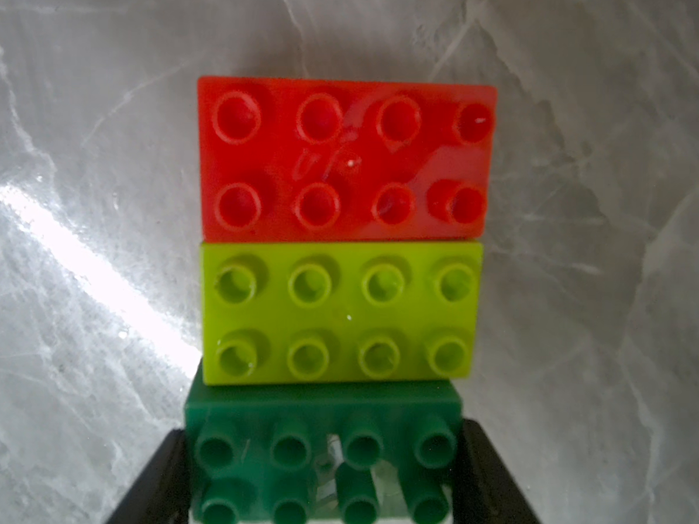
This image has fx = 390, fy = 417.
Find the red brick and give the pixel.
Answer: (x=347, y=157)
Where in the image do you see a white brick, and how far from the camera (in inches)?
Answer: not in view
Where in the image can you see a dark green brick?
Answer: (x=322, y=409)
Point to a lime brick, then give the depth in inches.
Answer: (x=340, y=314), 3.5 inches
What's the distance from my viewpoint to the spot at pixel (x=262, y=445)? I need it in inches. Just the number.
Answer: 3.6
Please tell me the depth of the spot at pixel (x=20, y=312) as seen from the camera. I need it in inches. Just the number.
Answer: 4.4
